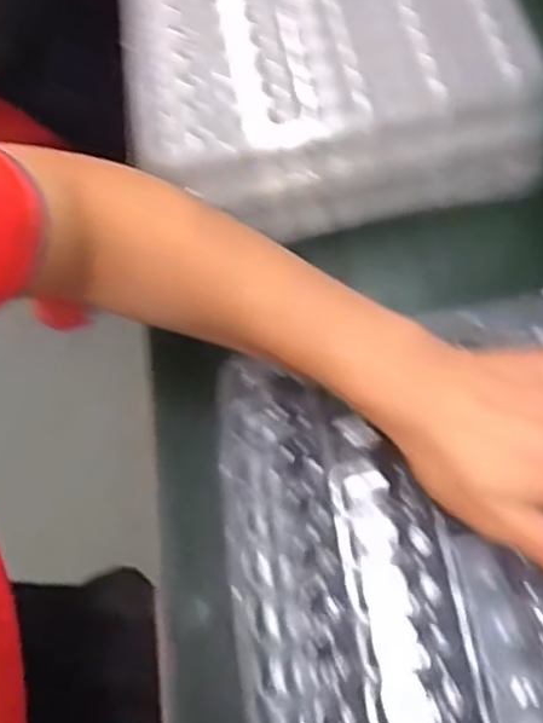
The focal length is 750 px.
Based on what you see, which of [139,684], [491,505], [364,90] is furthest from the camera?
[139,684]

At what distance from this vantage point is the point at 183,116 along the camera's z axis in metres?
0.472

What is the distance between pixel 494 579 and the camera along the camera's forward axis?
36.4 centimetres

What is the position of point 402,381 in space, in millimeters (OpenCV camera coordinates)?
(65, 8, 358)

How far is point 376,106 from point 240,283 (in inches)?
6.58

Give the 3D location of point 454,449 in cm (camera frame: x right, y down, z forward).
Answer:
(8.8, 4.0, 35.0)

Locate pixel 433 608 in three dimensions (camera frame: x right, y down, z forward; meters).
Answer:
(0.082, 0.119, 0.373)

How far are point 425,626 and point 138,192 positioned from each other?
26.6 centimetres

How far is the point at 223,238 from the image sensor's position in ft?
1.297

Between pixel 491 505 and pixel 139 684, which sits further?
pixel 139 684

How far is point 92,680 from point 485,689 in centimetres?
27.1

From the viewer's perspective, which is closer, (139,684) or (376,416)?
(376,416)

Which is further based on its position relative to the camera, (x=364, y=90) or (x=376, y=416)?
(x=364, y=90)

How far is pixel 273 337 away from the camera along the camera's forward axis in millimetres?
377

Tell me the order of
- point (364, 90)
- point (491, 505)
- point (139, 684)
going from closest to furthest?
point (491, 505), point (364, 90), point (139, 684)

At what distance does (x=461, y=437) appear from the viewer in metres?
0.349

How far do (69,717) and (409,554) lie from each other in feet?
0.819

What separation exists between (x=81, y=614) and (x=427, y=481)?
310 millimetres

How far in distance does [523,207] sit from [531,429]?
0.224 m

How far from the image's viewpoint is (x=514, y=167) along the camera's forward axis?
1.581 feet

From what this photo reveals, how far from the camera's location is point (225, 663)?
416 mm

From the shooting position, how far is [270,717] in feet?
1.244

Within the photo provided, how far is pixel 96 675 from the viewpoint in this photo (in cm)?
51.9
